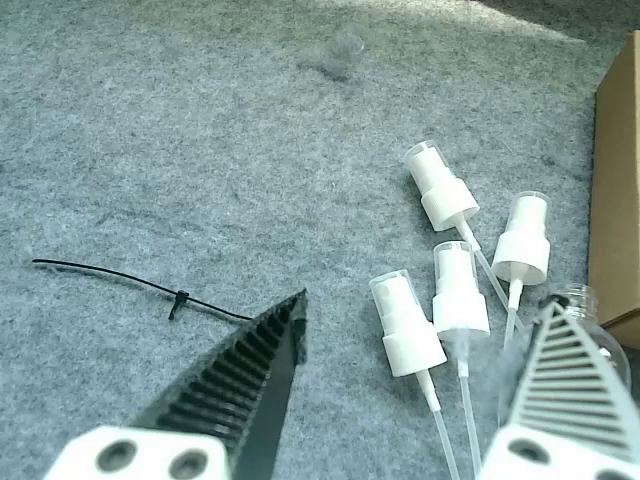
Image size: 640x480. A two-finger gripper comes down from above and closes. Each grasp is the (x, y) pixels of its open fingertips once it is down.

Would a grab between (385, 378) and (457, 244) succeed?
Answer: No

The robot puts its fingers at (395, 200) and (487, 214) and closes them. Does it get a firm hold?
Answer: Yes

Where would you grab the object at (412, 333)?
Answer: [[345, 286], [506, 329]]

